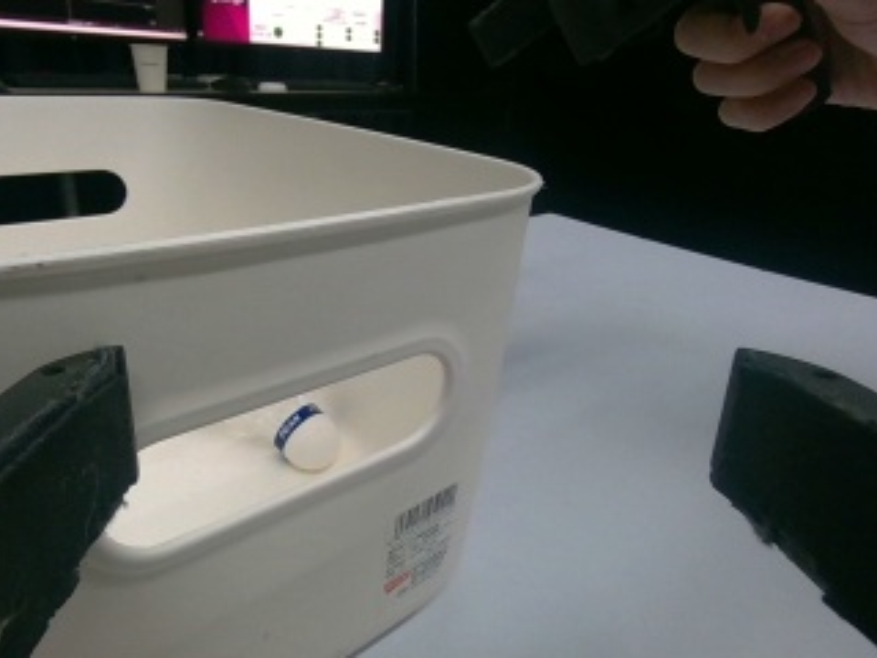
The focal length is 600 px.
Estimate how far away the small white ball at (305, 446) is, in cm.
26.6
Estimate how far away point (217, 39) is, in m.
1.264
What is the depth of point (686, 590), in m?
0.222
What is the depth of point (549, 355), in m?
0.388
